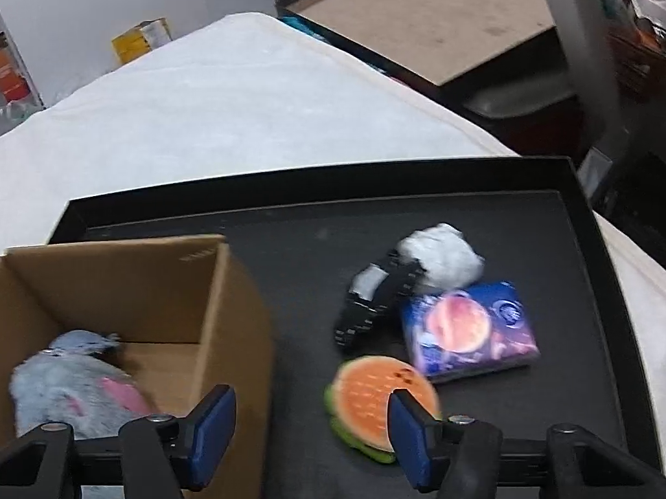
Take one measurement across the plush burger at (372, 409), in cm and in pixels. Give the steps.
Real size ≈ 5.1 cm
Edge pixels: (342, 440), (414, 368)
Apparent size = √((414 - 342)² + (440 - 368)²) = 102 px
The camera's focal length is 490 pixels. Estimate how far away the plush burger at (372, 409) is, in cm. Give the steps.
Distance = focal length × real size / apparent size = 490 × 5.1 / 102 = 24.5 cm
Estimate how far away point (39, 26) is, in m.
1.146
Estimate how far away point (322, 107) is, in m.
0.434
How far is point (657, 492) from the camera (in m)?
0.061
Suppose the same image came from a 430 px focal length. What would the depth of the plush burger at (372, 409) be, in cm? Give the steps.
Distance = focal length × real size / apparent size = 430 × 5.1 / 102 = 21.5 cm
